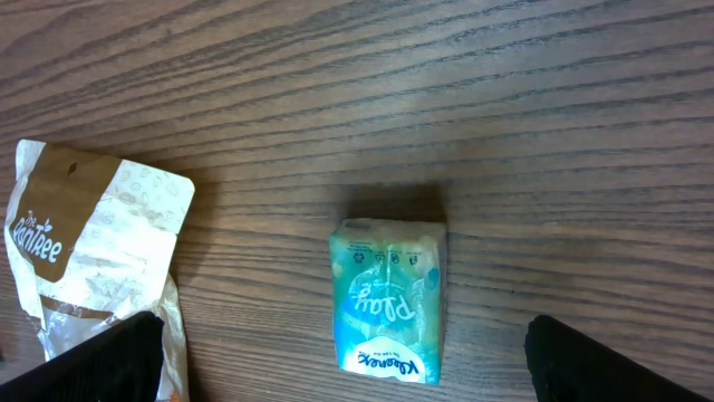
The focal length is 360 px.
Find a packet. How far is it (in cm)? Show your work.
Location: (387, 252)
Edges: (333, 300), (443, 302)
Span in pixels = sqrt((443 - 333)**2 + (302 - 300)**2) = 110 px
Real span ~ 4.6 cm
Distance from the camera = focal length * real span / span in pixels = 360 * 4.6 / 110 = 15.1 cm
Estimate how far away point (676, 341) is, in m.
0.161
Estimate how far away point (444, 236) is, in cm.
16.7
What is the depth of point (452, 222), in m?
0.175
